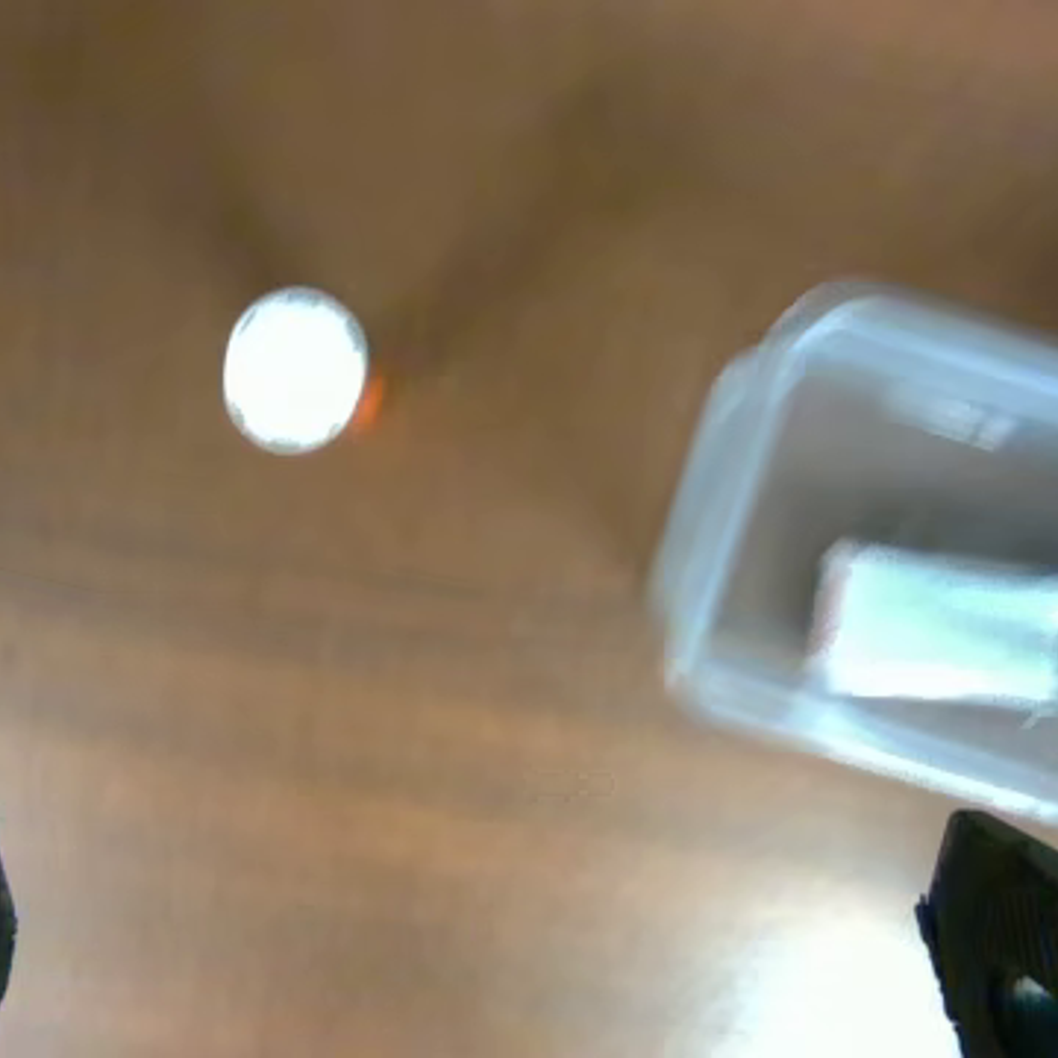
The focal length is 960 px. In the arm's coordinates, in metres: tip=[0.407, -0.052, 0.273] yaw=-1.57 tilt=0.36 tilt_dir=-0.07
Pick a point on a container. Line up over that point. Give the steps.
Container: at (909, 427)
Spot straight below the gripper: (458, 544)
Gap right in the image ≈ 0.181 m
Gap up in the image ≈ 0.049 m
Image right, in the arm's axes = (cos(yaw), sin(yaw)) = (cos(-1.57), sin(-1.57)) = (0.001, -1.000)
Image up, in the arm's axes = (-sin(yaw), cos(yaw)) = (1.000, 0.001)
Move = gap right * image right + gap up * image up = 0.181 * (0.001, -1.000) + 0.049 * (1.000, 0.001) = (0.049, -0.181) m
Target = tip + move = (0.407, -0.052) + (0.049, -0.181) = (0.456, -0.233) m
Length of the move = sqrt(0.049^2 + (-0.181)^2) = 0.188 m
Already lined up (within 0.02 m)? 0.188 >= 0.02, so no
